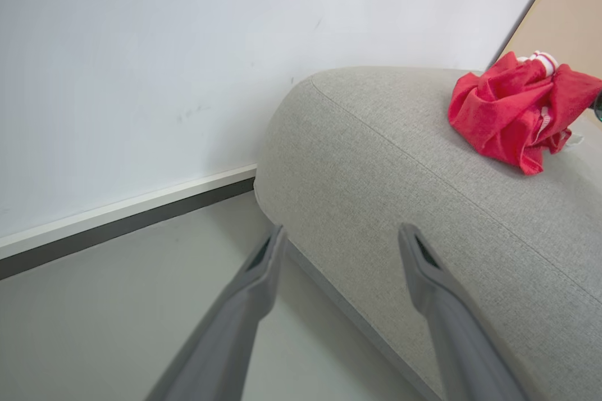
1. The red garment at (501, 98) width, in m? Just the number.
0.138
